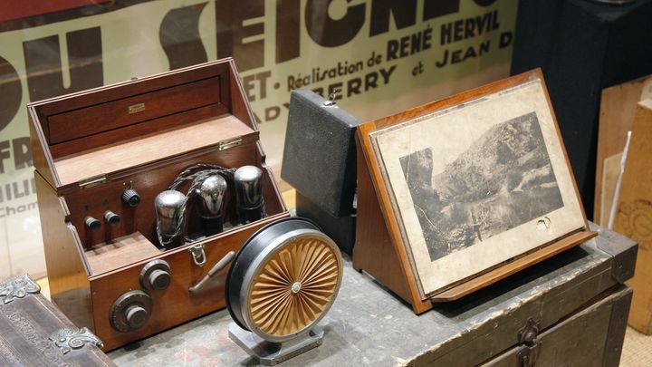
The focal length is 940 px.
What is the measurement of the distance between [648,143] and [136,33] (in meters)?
1.55

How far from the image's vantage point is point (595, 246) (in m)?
2.37

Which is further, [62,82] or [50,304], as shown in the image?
[62,82]

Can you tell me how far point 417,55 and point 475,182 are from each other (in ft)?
4.86

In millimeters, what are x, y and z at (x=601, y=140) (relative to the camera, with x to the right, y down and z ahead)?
(910, -143, 3113)

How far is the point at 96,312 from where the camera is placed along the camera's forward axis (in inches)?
75.0

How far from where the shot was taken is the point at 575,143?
3232 mm

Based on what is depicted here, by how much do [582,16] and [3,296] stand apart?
6.72 ft

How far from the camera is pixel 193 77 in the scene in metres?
2.14

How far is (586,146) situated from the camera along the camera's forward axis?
3.18 metres

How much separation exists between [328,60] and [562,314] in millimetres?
1365

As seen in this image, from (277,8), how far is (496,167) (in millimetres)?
1157

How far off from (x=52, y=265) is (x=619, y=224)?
1.78 metres

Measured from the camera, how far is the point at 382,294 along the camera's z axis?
2.18m

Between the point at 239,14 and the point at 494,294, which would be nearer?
the point at 494,294

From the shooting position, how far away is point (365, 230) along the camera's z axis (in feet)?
7.07

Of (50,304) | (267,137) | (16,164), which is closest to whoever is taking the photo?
(50,304)

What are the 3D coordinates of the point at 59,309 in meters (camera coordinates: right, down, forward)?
(-0.56, 0.27, 1.99)

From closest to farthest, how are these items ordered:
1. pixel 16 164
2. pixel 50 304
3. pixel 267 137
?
pixel 50 304, pixel 16 164, pixel 267 137

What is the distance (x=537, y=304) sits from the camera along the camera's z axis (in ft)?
7.18

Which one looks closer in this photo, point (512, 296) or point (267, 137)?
point (512, 296)

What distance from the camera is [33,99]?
8.70 ft

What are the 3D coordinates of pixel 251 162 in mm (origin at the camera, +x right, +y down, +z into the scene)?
(-174, -48, 2193)
